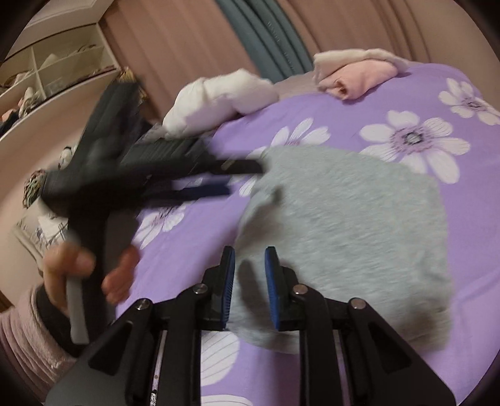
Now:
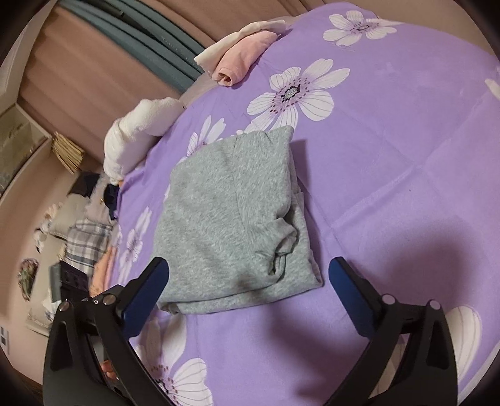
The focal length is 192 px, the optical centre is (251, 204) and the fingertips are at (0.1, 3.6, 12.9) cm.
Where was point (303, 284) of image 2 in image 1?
[437, 344]
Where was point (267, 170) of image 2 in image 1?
[422, 214]
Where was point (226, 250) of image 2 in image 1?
[371, 284]
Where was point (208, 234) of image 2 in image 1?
[344, 253]
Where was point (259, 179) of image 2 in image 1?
[417, 220]
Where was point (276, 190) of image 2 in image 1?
[441, 243]
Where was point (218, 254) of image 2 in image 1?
[352, 284]
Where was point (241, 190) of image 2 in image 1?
[394, 221]
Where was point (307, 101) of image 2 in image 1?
[433, 156]
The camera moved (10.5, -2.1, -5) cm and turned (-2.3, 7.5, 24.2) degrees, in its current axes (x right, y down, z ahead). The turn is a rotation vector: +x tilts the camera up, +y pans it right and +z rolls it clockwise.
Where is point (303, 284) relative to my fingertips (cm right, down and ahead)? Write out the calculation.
Match in image 1: (437, 344)
Lens distortion: too large to triangulate
Estimated depth ≈ 12.0 cm
Right of the camera ≈ 3.6 cm
Down from the camera ≈ 5.5 cm
From the fingertips = (right, down, depth) - fingertips = (3.6, 5.5, 12.0) - (0.1, 3.6, 12.9) = (3.5, 1.9, -0.9) cm
Would the fingertips close on that exact spot? maybe
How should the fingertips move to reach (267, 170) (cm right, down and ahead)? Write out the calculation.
Match in image 1: (422, 214)
Lens distortion: too large to triangulate
Estimated depth ≈ 17.4 cm
Right of the camera = (x - centre x) · depth / focal length = (267 - 251) · 17.4 / 192 = 1.4 cm
Down from the camera = (y - centre y) · depth / focal length = (170 - 204) · 17.4 / 192 = -3.1 cm
From the fingertips = (right, down, depth) - fingertips = (1.4, -3.1, 17.4) - (0.1, 3.6, 12.9) = (1.3, -6.7, 4.5) cm
Would the fingertips close on that exact spot? no
